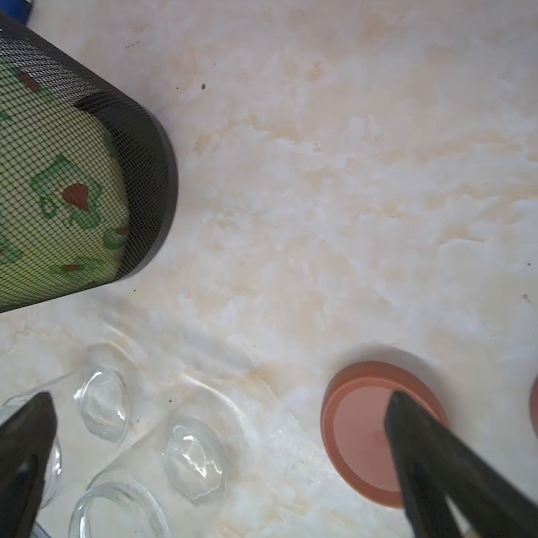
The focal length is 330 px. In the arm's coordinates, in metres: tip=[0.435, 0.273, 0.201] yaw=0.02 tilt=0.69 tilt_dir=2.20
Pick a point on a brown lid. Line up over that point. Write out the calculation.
Brown lid: at (361, 387)
Spot straight below the gripper: (323, 317)
Error right in the image ≈ 0.027 m
Error up in the image ≈ -0.040 m
Image right, in the arm's axes = (cos(yaw), sin(yaw)) = (cos(0.02), sin(0.02)) = (1.000, 0.020)
Image up, in the arm's axes = (-sin(yaw), cos(yaw)) = (-0.020, 1.000)
Move = error right * image right + error up * image up = 0.027 * (1.000, 0.020) + (-0.040) * (-0.020, 1.000) = (0.028, -0.039) m
Target = tip + move = (0.435, 0.273) + (0.028, -0.039) = (0.463, 0.234) m
Length of the move = sqrt(0.028^2 + (-0.039)^2) = 0.048 m
Lined up to begin with (within 0.02 m)? 0.048 >= 0.02, so no
